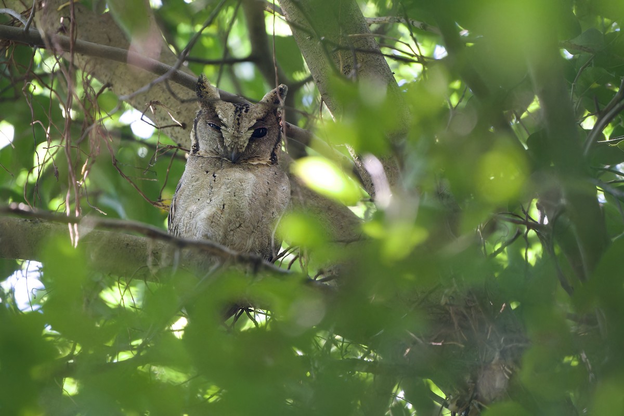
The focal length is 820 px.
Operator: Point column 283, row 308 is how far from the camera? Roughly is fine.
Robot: About 41 cm.
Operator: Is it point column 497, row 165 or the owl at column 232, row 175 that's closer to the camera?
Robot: It's point column 497, row 165.
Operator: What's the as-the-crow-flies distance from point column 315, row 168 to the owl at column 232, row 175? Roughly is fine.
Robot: It's about 34 cm.
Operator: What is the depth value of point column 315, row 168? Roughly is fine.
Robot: Looks like 41 cm.
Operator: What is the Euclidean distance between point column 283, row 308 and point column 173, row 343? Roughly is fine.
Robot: Somewhere around 6 cm.
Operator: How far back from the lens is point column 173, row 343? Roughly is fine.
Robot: Roughly 41 cm from the viewpoint.
